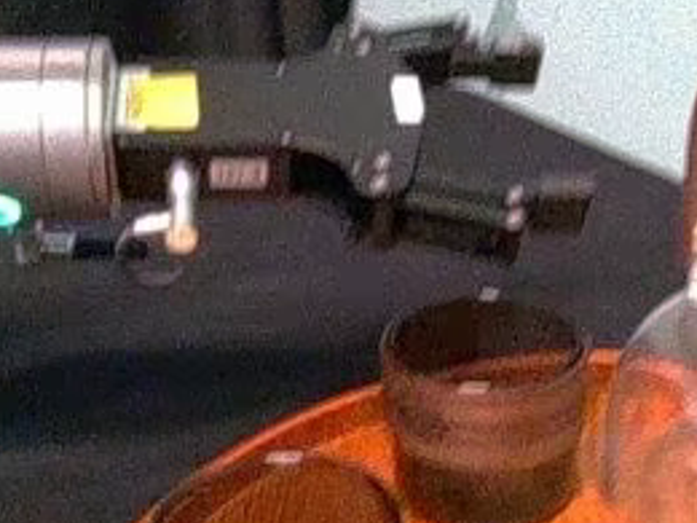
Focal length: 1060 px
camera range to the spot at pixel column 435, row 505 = 35 cm
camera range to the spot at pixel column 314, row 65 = 37 cm
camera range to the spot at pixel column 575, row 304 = 51 cm
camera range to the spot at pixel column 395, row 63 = 38 cm
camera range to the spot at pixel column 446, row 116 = 81 cm
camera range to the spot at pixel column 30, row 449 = 43 cm
